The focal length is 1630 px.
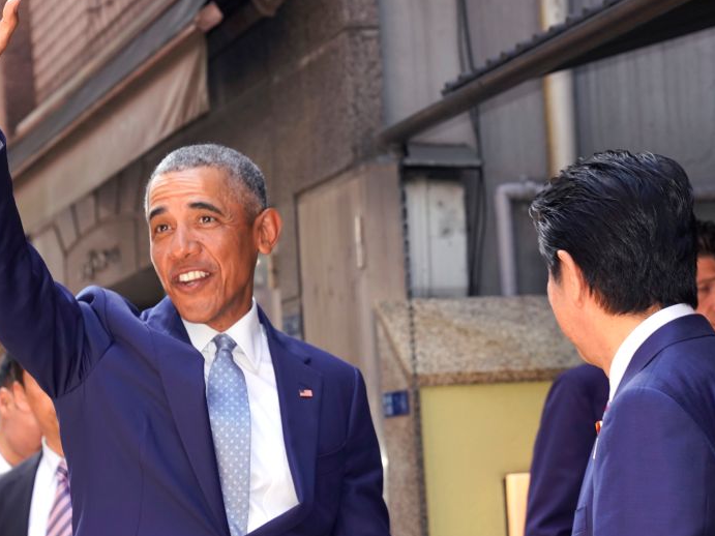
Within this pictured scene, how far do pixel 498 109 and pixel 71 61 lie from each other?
4.89 m

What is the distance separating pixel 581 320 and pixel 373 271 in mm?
4007

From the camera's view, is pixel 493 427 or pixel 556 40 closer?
pixel 556 40

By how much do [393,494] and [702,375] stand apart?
4.09 meters

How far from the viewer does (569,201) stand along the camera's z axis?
2874 millimetres

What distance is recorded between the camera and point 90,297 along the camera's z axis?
379 centimetres

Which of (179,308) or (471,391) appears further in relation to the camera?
(471,391)

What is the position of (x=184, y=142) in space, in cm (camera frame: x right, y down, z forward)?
(-101, -74, 951)

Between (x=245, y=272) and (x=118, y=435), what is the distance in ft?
1.76

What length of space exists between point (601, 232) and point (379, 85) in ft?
14.4

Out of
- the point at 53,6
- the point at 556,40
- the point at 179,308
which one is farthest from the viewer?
the point at 53,6

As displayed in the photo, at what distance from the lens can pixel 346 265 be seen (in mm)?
7127

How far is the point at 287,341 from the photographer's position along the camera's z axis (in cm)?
403

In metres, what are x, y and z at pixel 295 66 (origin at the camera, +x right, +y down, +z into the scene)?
(-0.30, -0.96, 7.77)

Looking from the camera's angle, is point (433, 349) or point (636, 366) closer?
point (636, 366)

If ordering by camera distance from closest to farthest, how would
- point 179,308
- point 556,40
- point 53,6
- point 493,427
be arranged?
1. point 179,308
2. point 556,40
3. point 493,427
4. point 53,6

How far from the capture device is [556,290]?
2.95 metres

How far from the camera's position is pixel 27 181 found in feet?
32.7

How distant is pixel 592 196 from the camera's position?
2.84 m

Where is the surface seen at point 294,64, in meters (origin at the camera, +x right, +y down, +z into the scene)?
(-0.30, -0.97, 7.78)

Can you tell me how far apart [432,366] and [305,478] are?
2.81 meters

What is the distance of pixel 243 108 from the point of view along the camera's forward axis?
28.2ft

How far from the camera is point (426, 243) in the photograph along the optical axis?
22.7ft
